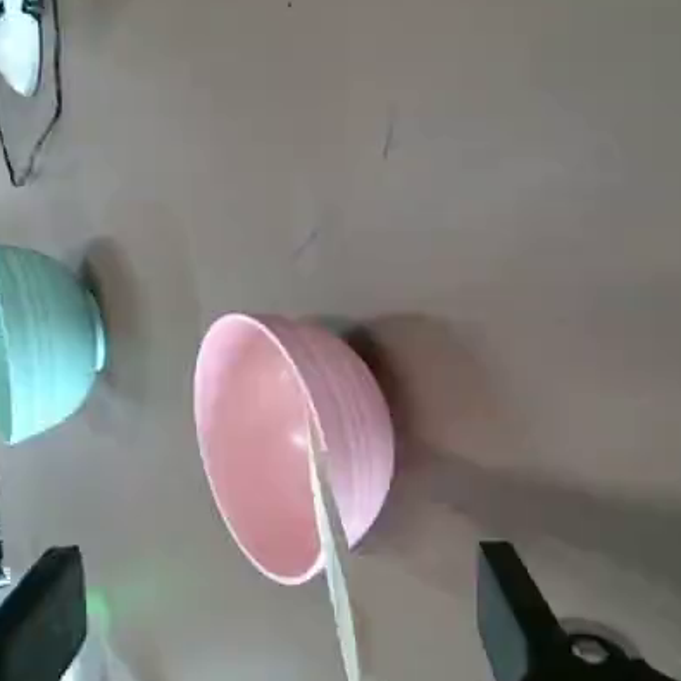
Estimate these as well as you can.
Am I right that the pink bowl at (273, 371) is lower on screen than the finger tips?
Nope
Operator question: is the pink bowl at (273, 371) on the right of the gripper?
Nope
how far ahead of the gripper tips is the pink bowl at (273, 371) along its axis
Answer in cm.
18.5
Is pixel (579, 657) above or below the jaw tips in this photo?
Below
